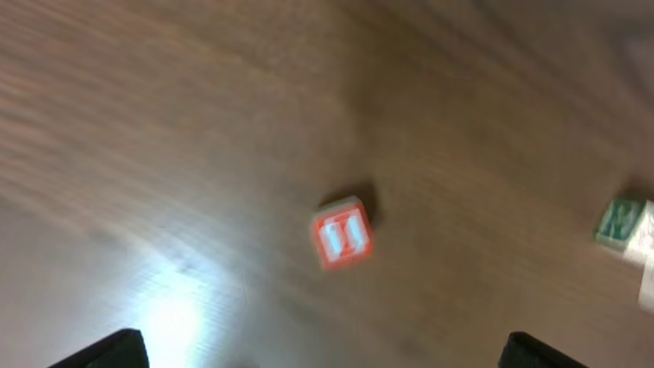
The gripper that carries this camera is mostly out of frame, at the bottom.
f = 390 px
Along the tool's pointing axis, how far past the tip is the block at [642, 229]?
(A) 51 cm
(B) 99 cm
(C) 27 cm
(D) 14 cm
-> D
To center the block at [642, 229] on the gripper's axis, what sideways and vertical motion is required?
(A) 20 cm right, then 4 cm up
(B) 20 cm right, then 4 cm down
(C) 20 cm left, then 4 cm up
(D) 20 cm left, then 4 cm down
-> B
